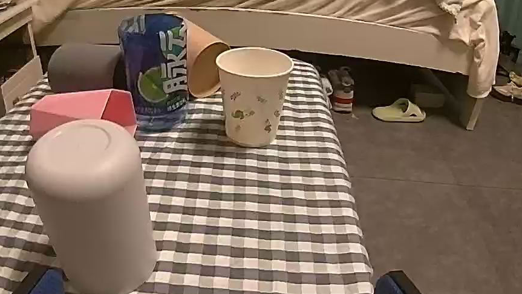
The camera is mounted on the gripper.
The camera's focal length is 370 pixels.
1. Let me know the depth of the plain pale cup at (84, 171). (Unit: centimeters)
Roughly 18.2 centimeters from the viewpoint.
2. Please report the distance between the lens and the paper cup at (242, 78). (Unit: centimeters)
Somewhere near 31.4 centimeters.
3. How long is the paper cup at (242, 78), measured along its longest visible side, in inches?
It's about 3.9 inches long.
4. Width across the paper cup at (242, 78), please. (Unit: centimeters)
About 5.6 centimeters.
